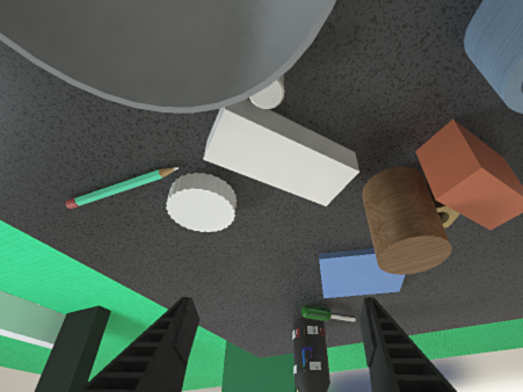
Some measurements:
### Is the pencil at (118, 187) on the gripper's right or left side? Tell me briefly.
From what I can see, left.

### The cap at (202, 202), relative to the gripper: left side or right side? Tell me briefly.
It's left for the cap at (202, 202).

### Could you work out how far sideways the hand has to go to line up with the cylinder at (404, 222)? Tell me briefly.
About 8.0 centimetres right, I think.

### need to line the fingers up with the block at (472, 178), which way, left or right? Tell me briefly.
Confirmed: right.

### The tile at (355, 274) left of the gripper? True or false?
false

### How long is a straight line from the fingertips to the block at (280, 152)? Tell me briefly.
Distance is 11.2 centimetres.

